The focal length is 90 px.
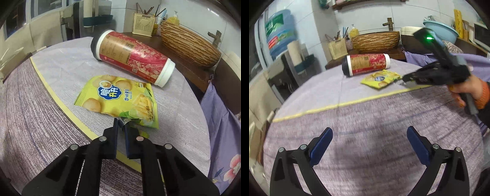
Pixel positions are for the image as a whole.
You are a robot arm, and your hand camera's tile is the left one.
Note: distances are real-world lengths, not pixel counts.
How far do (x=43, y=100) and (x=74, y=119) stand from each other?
93 millimetres

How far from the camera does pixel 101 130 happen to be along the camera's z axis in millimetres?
126

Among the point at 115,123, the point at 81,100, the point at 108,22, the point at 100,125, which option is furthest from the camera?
the point at 108,22

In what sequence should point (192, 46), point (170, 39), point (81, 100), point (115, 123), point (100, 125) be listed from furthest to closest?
point (170, 39) > point (192, 46) > point (81, 100) > point (100, 125) > point (115, 123)

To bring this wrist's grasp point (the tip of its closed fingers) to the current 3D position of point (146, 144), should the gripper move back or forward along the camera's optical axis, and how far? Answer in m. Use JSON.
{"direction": "back", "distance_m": 0.059}

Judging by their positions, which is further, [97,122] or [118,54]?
[118,54]

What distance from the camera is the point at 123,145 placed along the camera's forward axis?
0.116 meters

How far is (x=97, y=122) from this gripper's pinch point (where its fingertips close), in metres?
0.036

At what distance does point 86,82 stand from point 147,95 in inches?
4.90

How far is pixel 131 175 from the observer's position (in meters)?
0.090

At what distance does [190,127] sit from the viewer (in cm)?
13.4

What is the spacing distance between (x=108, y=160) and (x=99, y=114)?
71mm

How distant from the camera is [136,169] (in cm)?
9.6

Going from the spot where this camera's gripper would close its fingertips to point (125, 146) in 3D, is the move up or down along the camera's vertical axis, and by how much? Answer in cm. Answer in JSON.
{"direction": "down", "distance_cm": 3.1}

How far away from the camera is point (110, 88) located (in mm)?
163

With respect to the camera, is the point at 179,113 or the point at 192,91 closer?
the point at 179,113

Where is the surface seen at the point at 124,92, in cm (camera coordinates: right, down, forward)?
(0.6, -0.9, 16.1)

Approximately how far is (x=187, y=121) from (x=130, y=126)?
126 mm

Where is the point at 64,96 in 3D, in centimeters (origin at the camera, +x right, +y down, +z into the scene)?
(-10.8, -0.1, 15.4)

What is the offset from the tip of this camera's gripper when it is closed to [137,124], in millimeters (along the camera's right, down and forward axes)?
(25, 5, 6)

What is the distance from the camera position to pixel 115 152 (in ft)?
0.210

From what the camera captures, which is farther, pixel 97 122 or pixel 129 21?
pixel 129 21

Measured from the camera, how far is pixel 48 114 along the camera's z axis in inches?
5.03

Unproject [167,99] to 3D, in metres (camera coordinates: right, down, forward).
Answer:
(0.094, 0.003, 0.171)

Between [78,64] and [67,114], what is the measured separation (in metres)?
0.142

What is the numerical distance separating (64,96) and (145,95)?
0.154m

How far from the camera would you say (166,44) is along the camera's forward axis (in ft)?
1.218
